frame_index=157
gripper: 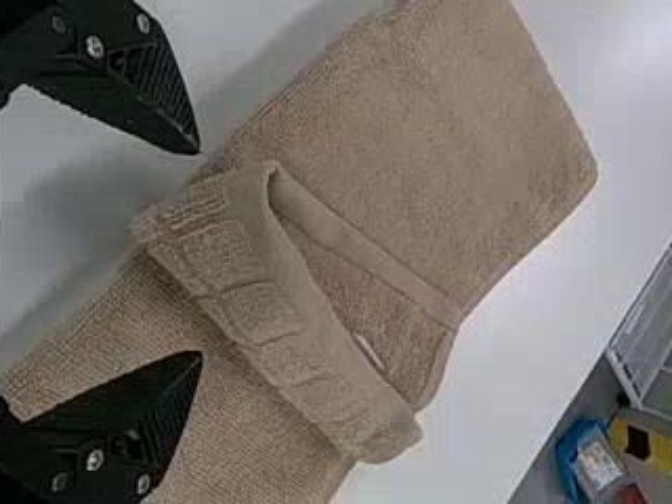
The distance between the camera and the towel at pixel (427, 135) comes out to 24.1 cm.
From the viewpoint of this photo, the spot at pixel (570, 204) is 28.3 cm away.
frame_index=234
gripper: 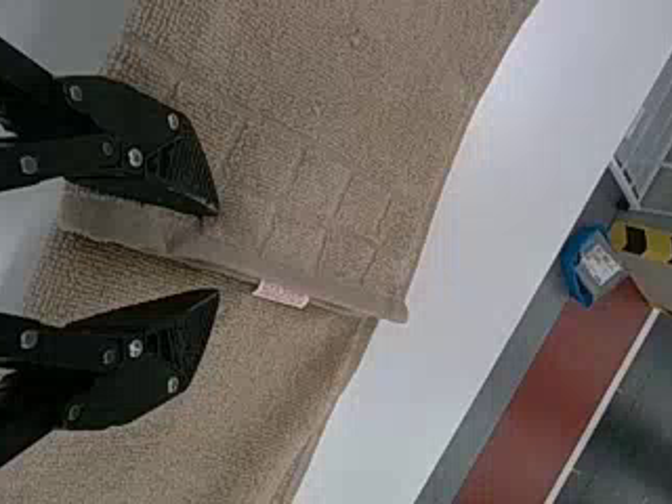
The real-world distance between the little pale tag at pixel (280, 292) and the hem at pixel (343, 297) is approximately 3.6 cm.
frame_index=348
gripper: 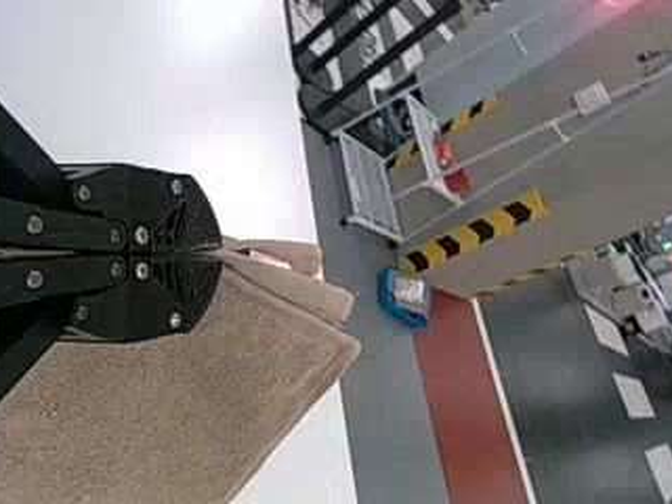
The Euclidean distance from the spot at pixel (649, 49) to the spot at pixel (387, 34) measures 250.9 cm.
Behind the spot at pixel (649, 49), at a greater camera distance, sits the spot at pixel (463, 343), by 81.2 cm.
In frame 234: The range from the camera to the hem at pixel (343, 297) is 24.5 cm.
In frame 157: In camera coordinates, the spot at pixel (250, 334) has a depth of 19.6 cm.
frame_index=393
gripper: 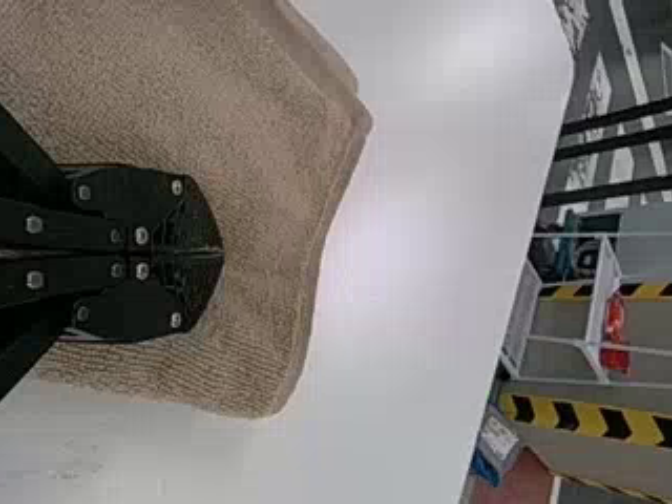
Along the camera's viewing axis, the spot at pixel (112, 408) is 19.7 cm out.
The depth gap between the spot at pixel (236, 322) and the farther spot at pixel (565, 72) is 41.4 cm.
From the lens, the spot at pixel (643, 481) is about 193.6 cm away.
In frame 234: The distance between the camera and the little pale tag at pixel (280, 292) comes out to 22.7 cm.
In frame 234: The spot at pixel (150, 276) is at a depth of 21.0 cm.
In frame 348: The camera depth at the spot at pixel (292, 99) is 67.4 cm.
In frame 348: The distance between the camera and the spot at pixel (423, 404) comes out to 204.4 cm.
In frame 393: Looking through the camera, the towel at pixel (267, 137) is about 23.2 cm away.
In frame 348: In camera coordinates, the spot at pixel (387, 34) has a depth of 392.3 cm.
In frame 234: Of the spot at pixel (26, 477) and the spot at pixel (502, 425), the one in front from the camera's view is the spot at pixel (26, 477).
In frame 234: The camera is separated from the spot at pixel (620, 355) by 232.4 cm.
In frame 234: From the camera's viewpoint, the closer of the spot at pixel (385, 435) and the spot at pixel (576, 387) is the spot at pixel (385, 435).
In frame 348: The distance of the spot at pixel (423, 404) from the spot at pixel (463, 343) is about 69.5 cm.
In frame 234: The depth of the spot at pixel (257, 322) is 23.5 cm.
